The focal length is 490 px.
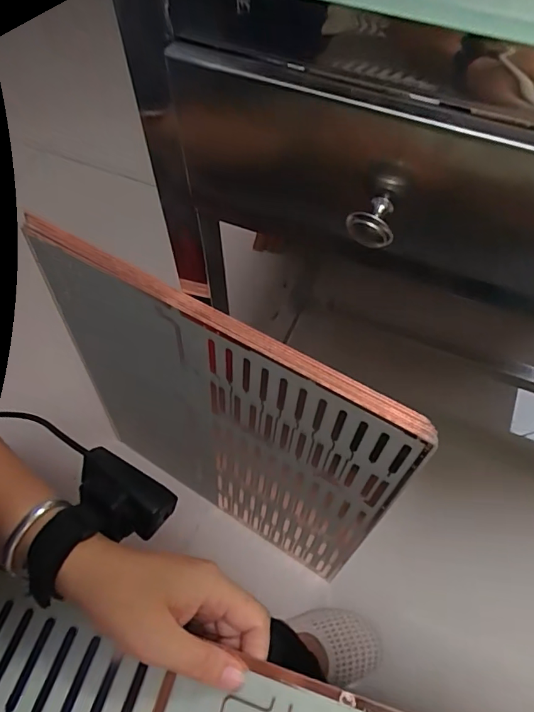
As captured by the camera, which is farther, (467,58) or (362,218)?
(362,218)

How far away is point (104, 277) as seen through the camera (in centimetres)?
46.5

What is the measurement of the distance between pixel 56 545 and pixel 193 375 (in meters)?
0.237

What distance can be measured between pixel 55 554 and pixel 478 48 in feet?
1.123

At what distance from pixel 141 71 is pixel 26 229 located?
0.278 metres

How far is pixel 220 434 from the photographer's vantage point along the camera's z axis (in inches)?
23.75

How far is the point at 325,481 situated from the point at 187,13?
421mm

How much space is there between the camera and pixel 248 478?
0.646 meters

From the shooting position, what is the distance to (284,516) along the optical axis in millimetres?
661

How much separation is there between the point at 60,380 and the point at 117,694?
0.628 metres

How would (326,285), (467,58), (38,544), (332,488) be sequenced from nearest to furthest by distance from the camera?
(467,58)
(38,544)
(332,488)
(326,285)

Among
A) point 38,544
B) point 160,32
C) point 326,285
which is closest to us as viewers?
point 160,32

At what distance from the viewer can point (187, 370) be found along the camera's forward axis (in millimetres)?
511

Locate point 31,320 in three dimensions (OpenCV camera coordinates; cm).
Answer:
(-37.2, -5.6, 77.4)

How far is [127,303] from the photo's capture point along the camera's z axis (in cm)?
47.6

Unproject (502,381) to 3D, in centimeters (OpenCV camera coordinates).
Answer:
(40.3, 4.3, 83.7)

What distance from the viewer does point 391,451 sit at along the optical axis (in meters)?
0.411

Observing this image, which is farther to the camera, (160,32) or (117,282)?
(117,282)

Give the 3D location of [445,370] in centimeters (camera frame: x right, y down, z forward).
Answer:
(31.9, 2.6, 87.5)

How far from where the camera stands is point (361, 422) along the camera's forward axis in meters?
0.404

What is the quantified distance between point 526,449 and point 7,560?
32.38 inches

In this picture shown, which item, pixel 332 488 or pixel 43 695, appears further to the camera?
pixel 332 488

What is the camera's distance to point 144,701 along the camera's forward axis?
0.935ft
